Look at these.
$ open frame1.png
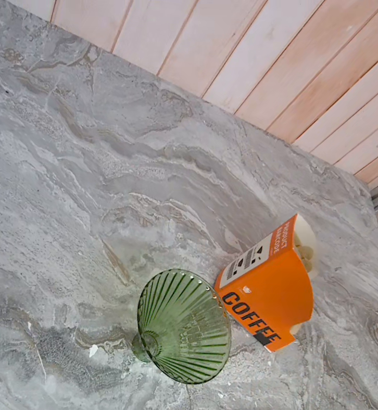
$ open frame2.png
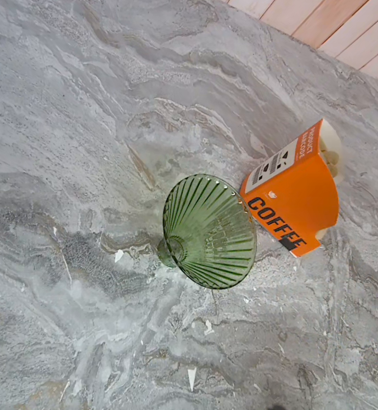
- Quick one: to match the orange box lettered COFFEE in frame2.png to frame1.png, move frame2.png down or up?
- down
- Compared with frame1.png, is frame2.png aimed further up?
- no
